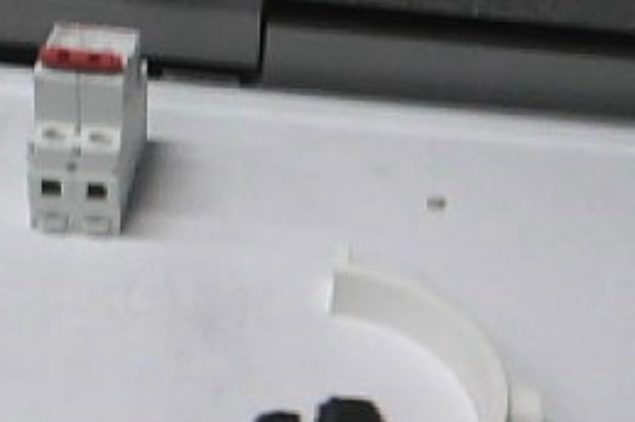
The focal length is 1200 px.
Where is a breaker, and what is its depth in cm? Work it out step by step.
Location: (89, 74)
Edge pixels: (80, 232), (96, 29)
Apparent size = sqrt((96 - 80)^2 + (232 - 29)^2) = 204 px
Actual size: about 8.1 cm
Depth = focal length * actual size / apparent size = 1200 * 8.1 / 204 = 47.6 cm
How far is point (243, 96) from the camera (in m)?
0.59
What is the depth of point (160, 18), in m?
0.58
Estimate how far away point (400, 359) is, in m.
0.44
